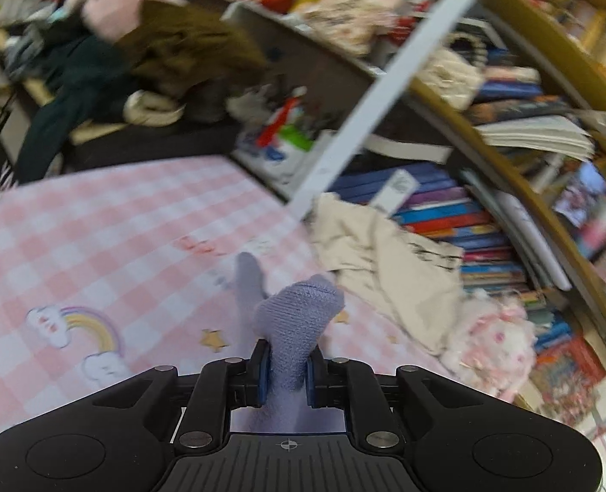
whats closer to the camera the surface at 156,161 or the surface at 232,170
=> the surface at 156,161
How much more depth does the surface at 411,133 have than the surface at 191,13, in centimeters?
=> 13.5 centimeters
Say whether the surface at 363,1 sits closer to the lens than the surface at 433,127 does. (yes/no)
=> yes
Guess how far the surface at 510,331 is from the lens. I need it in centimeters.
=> 44.3 centimeters
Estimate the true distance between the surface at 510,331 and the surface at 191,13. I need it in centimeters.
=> 80.8 centimeters
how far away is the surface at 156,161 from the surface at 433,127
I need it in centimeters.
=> 51.6 centimeters
